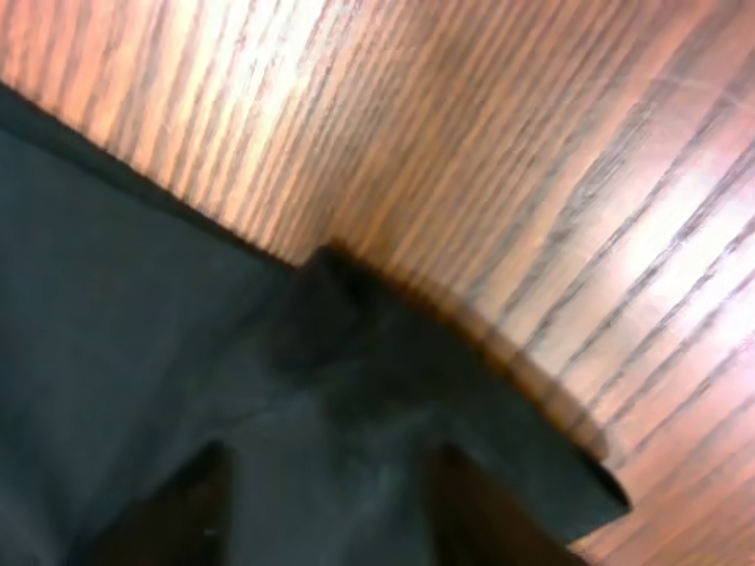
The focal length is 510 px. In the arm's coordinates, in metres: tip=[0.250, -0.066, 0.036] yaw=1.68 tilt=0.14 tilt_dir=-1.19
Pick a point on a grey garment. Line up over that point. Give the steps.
Grey garment: at (73, 337)
Going straight down, the gripper lands at: (351, 341)
Offset right in the image ≈ -0.083 m
Offset up in the image ≈ -0.010 m
Image right, in the arm's axes = (cos(yaw), sin(yaw)) = (cos(1.68), sin(1.68)) = (-0.109, 0.994)
Image up, in the arm's axes = (-sin(yaw), cos(yaw)) = (-0.994, -0.109)
Move = offset right · image right + offset up · image up = -0.083 · (-0.109, 0.994) + (-0.010) · (-0.994, -0.109) = (0.019, -0.081) m
Target = tip + move = (0.250, -0.066) + (0.019, -0.081) = (0.269, -0.147) m
Distance to move = √(0.019² + (-0.081)²) = 0.083 m
Lined up before moving (within 0.02 m)? 0.083 ≥ 0.02, so no
